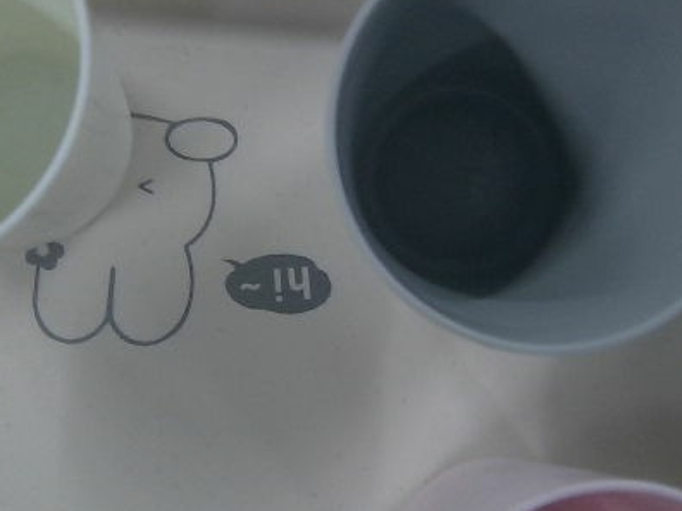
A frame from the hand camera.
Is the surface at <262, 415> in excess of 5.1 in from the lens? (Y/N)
Y
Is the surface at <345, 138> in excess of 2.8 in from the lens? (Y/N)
Y
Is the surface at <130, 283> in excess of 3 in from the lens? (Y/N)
Y
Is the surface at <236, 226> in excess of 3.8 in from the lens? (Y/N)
Y
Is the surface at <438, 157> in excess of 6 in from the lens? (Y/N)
Y
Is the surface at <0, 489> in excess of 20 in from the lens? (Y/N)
N
